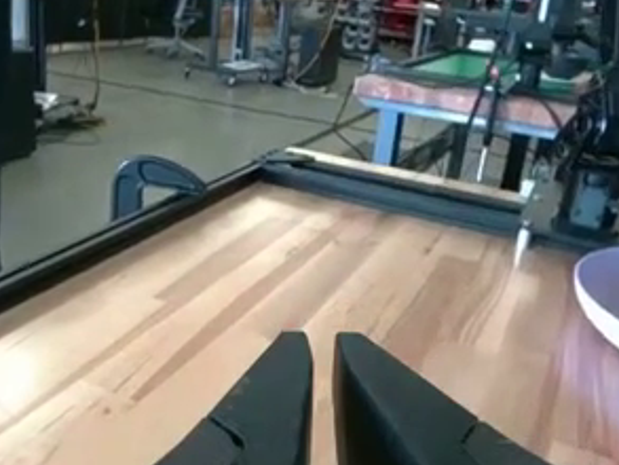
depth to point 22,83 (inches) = 131.3
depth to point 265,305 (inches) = 21.1
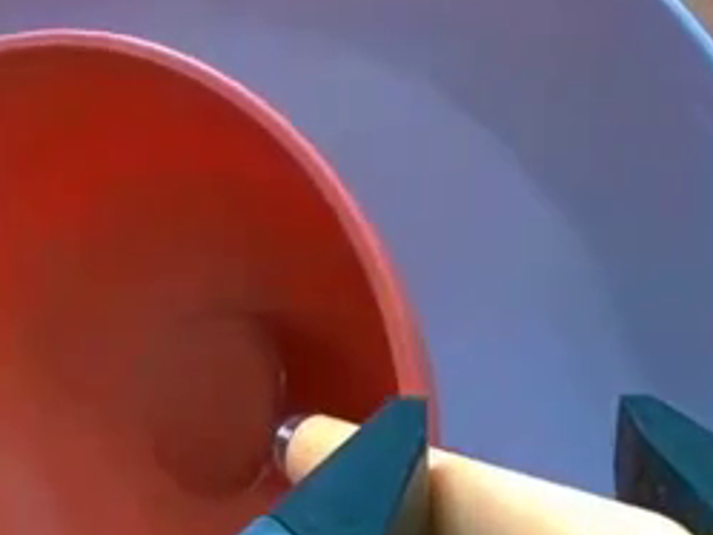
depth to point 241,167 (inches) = 7.8
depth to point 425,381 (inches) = 5.9
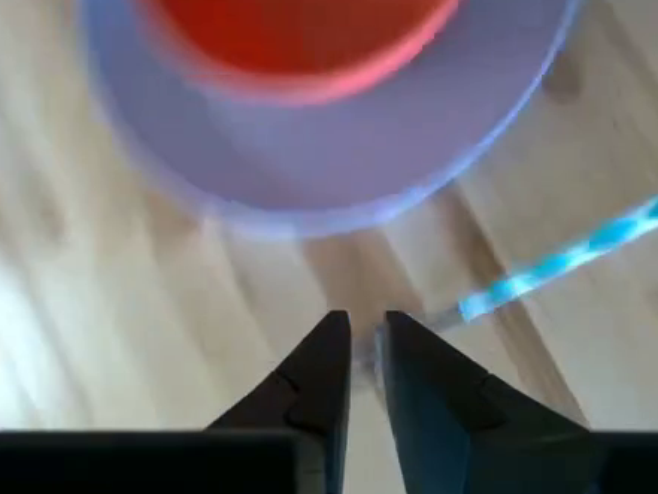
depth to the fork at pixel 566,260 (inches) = 8.8
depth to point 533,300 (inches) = 9.0
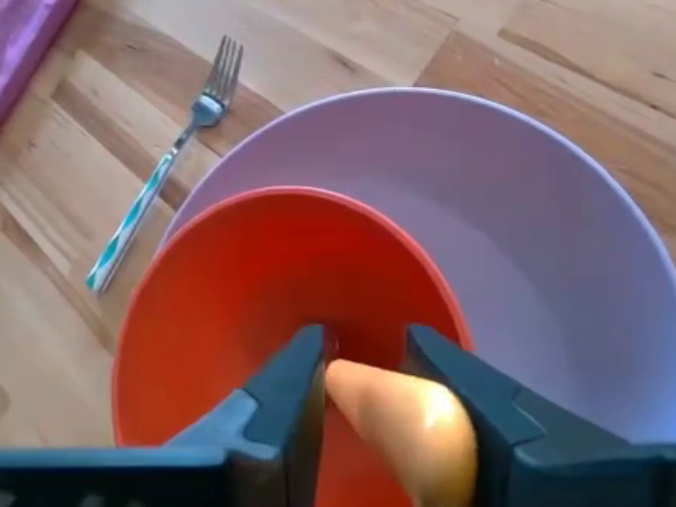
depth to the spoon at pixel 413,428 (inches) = 2.9
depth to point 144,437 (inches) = 7.9
